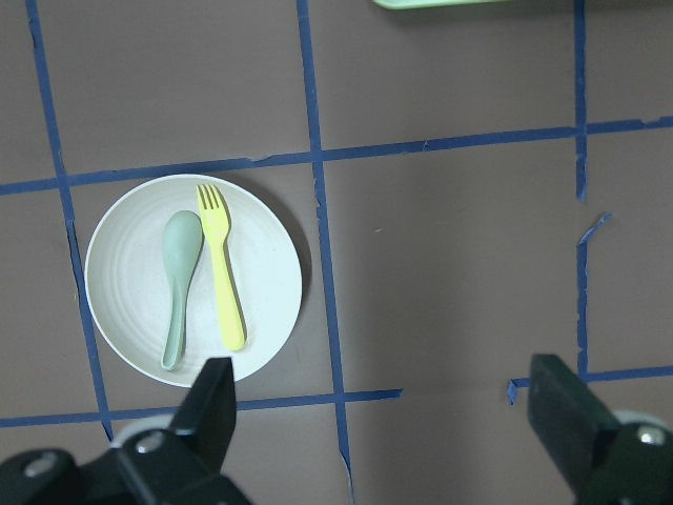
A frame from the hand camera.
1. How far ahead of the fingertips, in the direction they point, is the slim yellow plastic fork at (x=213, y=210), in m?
0.295m
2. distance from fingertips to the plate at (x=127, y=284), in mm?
376mm
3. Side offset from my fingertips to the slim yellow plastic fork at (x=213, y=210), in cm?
Left: 13.8cm
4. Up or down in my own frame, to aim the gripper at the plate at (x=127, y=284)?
Down
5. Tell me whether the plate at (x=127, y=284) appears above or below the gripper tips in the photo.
Above
